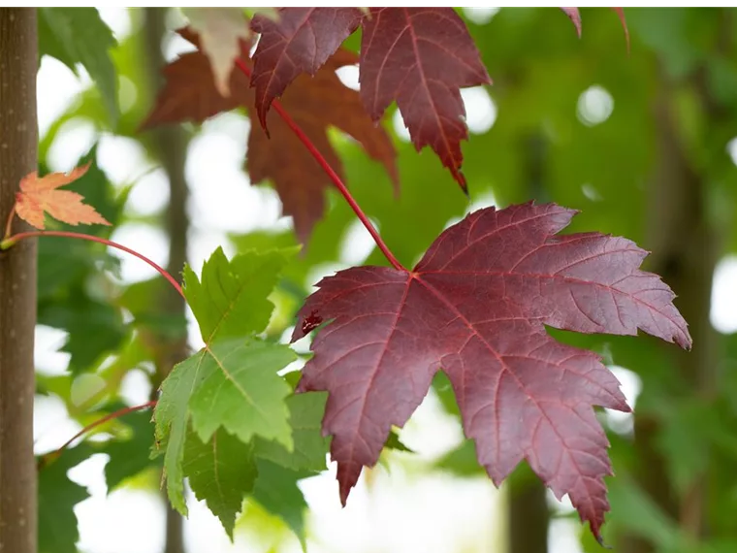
Q: Which object lies further away from the lens, the spot at pixel (408, 28) or the brown maple leaf at (282, 146)?
A: the brown maple leaf at (282, 146)
Q: What distance is there between the spot at pixel (408, 28) and the brown maple leaf at (282, 146)?
A: 9.2cm
Q: Quick one: depth of the spot at pixel (373, 50)?
A: 29.1cm
